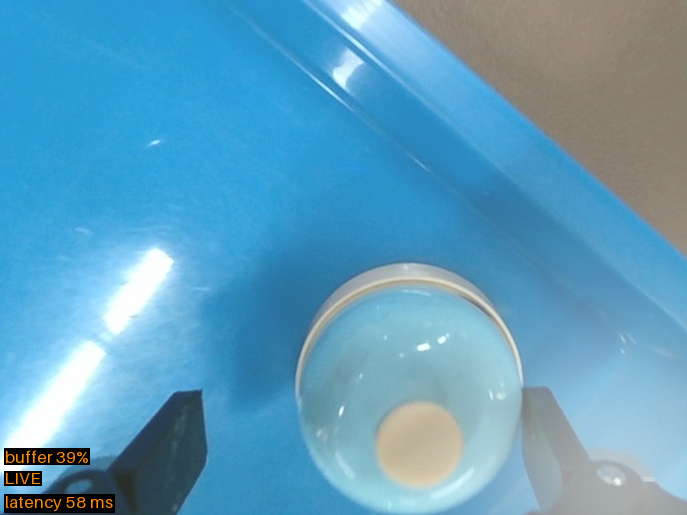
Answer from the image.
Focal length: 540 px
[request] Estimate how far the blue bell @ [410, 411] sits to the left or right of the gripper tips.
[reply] Right 1.3 cm
